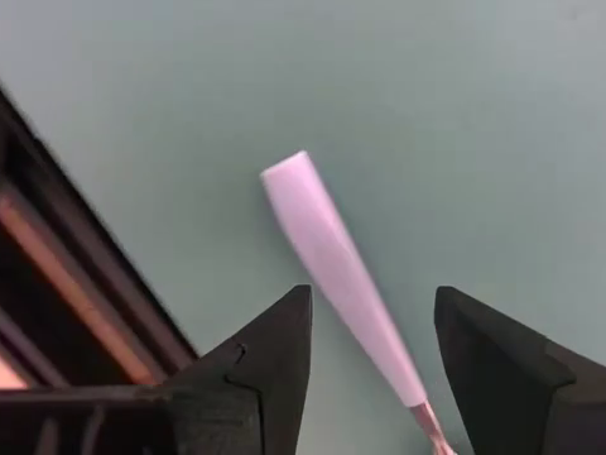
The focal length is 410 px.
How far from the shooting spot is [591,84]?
0.367ft

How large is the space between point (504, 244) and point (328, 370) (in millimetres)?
102

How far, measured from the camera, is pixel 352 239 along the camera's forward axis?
0.160 meters

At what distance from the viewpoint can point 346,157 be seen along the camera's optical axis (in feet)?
0.488

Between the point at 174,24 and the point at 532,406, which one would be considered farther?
the point at 174,24

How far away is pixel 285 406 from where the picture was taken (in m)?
0.075

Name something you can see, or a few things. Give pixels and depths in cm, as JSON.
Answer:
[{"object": "pale-handled spoon", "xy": [337, 281], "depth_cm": 16.2}]

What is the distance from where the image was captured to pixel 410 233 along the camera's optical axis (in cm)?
15.2

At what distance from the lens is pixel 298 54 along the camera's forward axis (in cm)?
13.9

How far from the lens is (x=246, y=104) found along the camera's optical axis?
0.494 ft

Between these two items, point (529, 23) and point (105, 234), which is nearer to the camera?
point (529, 23)

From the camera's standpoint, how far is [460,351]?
0.280 feet

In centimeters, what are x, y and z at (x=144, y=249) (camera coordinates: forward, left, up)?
(19.5, 7.3, -1.0)

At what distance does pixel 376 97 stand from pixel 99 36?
103 millimetres

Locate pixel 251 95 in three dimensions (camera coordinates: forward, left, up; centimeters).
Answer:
(14.9, 1.8, 4.7)

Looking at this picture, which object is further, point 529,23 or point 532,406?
point 529,23

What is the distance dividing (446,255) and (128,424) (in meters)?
0.133

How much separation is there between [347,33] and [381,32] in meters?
0.011
